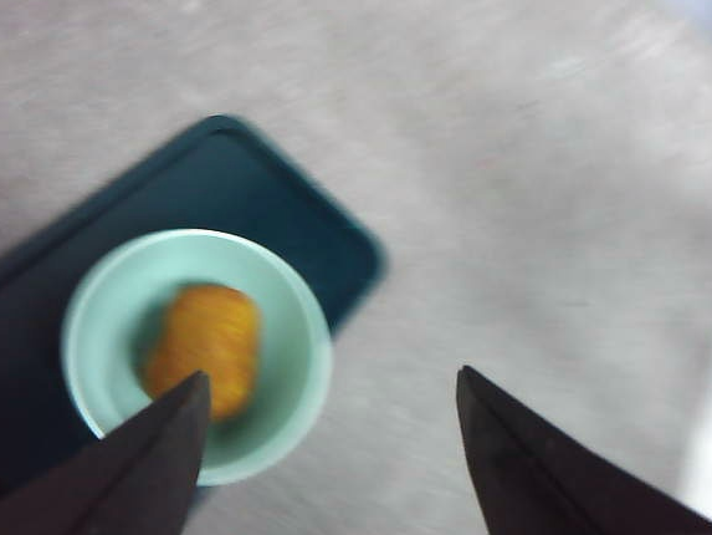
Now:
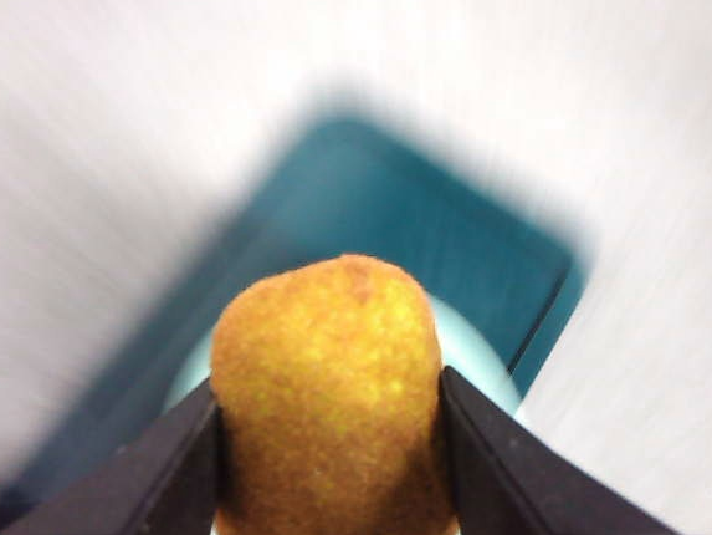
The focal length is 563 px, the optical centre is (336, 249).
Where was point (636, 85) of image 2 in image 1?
[432, 157]
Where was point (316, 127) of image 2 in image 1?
[207, 126]
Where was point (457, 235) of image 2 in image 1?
[298, 227]
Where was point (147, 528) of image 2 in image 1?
on the gripper
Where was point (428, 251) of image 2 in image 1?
[275, 233]
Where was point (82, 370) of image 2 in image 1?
out of view
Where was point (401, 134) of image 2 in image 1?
[271, 148]
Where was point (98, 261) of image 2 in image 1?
[2, 183]
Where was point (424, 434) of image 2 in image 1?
moved
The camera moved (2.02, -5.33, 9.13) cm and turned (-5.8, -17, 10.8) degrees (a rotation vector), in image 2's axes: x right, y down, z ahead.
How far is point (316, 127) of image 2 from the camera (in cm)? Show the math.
In image 1: (207, 126)
Lens distortion: small
Without the rotation = (207, 126) rotated by (5.8, 17, -10.8) degrees = (348, 80)
Disparity in y = 80 - 127 = -47 px
Pixels from centre = 80 - 249 = -169 px
Depth = (focal length × move down - pixels from centre × move ahead) / disparity = (563 × (-5.33) - (-169) × 9.13) / (-47) = (-3000.79 - (-1542.97)) / (-47) = -1457.82 / (-47) = 31.0 cm
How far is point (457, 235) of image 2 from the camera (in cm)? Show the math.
In image 1: (298, 227)
Lens distortion: small
Without the rotation = (298, 227) rotated by (5.8, 17, -10.8) degrees = (458, 160)
Disparity in y = 160 - 235 = -75 px
Pixels from centre = 160 - 249 = -89 px
Depth = (focal length × move down - pixels from centre × move ahead) / disparity = (563 × (-5.33) - (-89) × 9.13) / (-75) = (-3000.79 - (-812.57)) / (-75) = -2188.22 / (-75) = 29.2 cm
